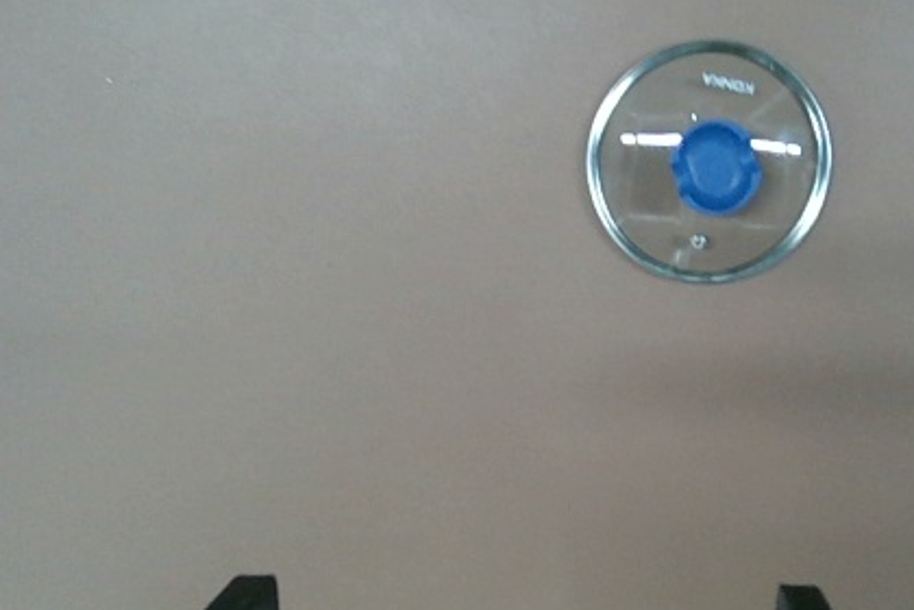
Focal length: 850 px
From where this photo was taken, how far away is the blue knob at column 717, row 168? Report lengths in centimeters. Around 55.3 centimeters
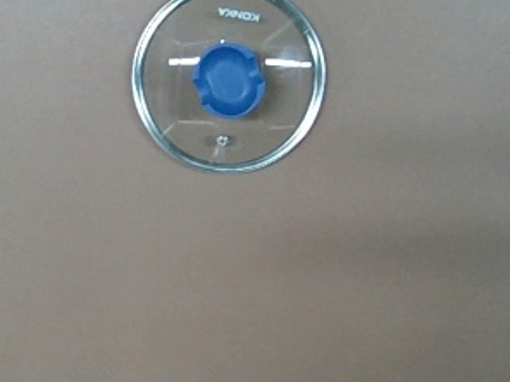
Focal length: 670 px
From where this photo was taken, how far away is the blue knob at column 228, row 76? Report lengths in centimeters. Around 55.2 centimeters
